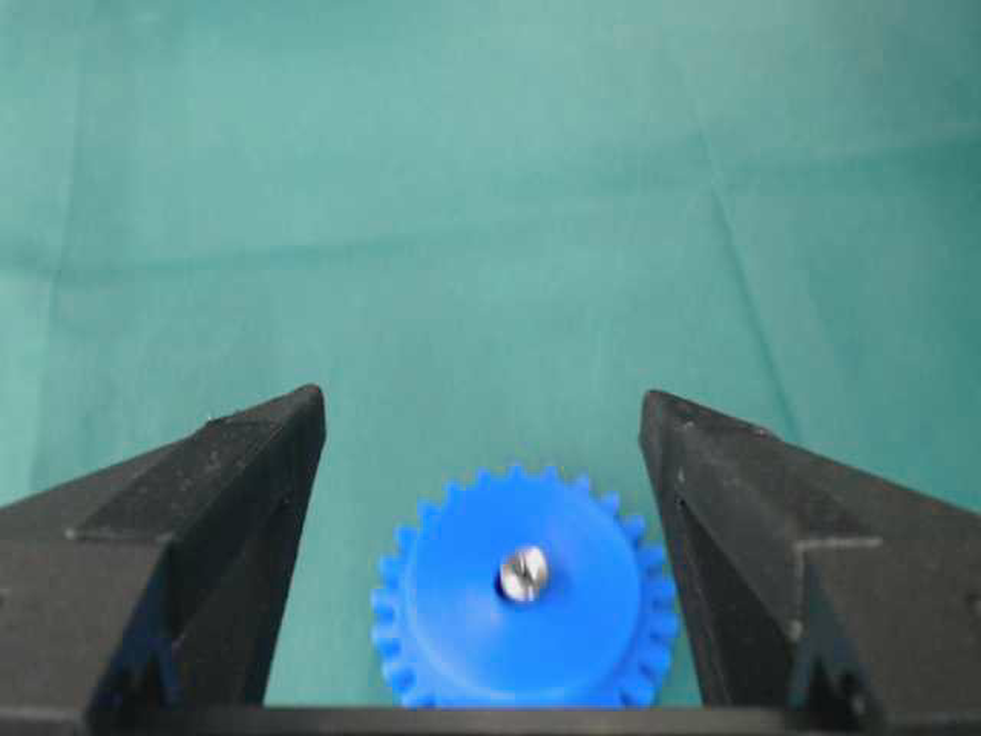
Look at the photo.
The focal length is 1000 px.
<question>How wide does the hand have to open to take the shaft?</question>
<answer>0.5 inches</answer>
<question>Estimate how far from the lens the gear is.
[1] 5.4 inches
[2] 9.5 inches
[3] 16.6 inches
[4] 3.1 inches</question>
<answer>2</answer>
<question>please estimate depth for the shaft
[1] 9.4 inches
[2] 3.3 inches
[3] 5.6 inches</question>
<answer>1</answer>
